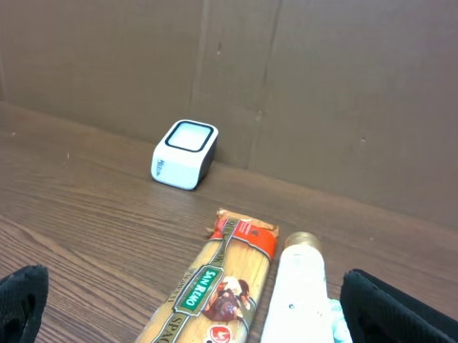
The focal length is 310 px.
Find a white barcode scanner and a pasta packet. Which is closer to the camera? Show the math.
White barcode scanner: pixel (183, 155), depth ≈ 52.9 cm
Pasta packet: pixel (204, 314), depth ≈ 26.6 cm
Compare the depths: 26.6 < 52.9
Closer: pasta packet
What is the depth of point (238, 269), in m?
0.33
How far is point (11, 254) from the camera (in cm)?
35.2
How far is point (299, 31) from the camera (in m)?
0.53
